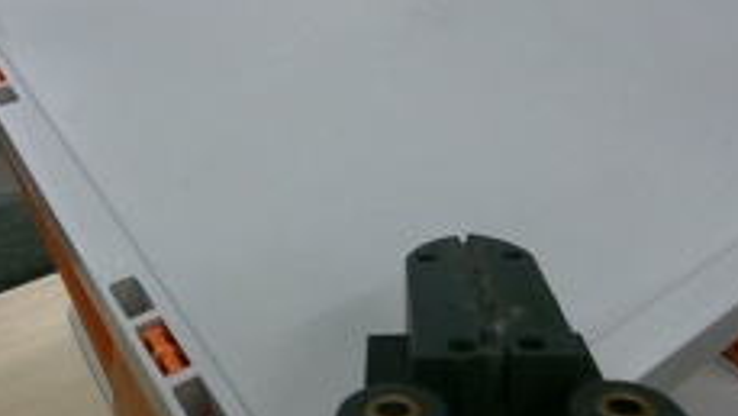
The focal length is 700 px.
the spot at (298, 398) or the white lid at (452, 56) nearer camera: spot at (298, 398)
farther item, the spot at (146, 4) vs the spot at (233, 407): spot at (146, 4)
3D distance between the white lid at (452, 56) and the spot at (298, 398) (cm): 12.6
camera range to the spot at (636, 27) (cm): 20.3
